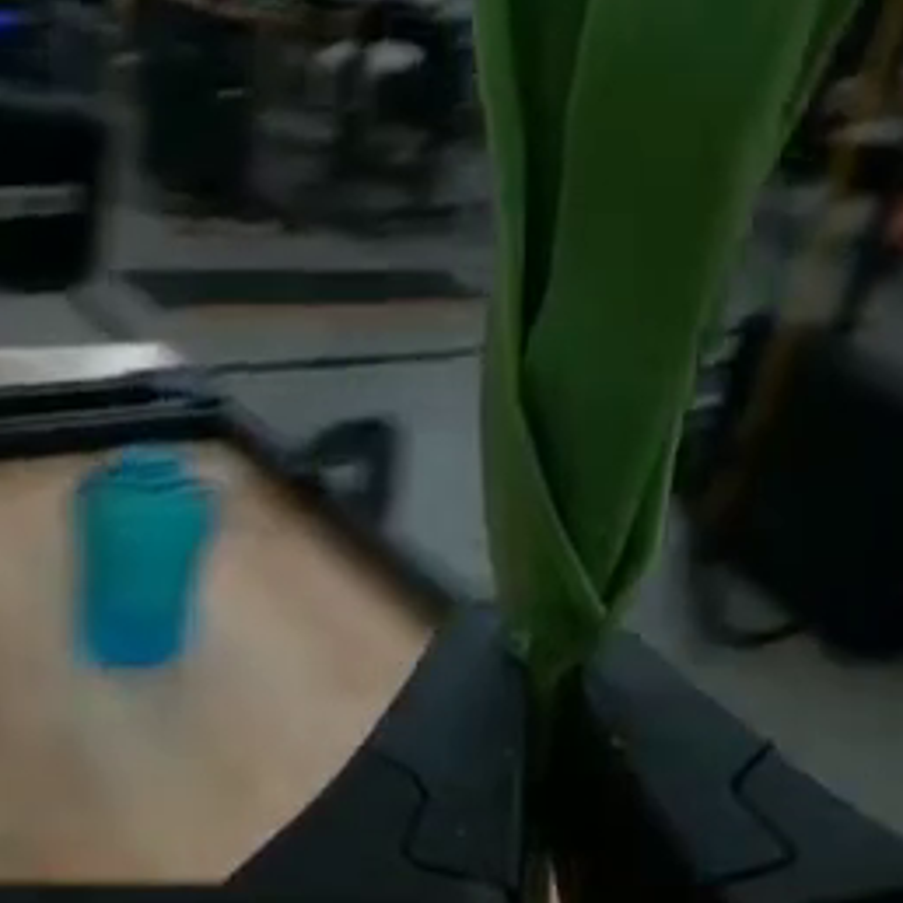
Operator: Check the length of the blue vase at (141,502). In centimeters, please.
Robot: 10.4 cm
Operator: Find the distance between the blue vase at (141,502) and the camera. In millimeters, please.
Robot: 524 mm
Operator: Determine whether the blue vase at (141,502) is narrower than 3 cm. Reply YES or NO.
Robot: NO
